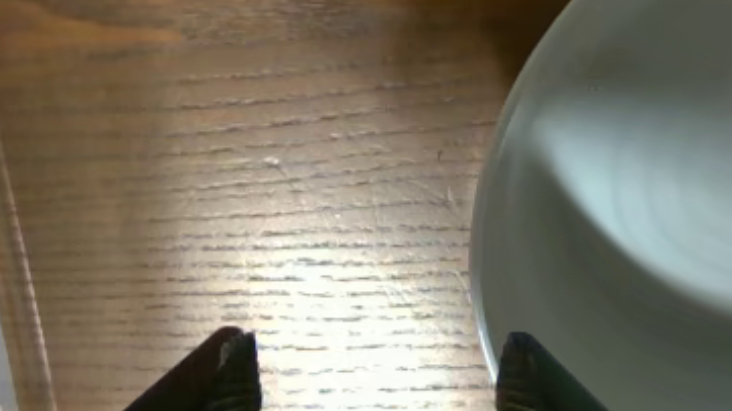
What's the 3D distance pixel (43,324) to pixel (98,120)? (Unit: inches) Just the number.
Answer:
2.3
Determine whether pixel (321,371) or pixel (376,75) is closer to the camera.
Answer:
pixel (376,75)
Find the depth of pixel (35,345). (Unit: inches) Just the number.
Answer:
6.9
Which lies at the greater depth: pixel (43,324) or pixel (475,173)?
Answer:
pixel (43,324)
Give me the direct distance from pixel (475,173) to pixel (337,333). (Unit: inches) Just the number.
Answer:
2.0
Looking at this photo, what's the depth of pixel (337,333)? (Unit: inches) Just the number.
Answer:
6.4
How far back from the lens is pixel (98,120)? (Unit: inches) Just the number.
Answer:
6.0
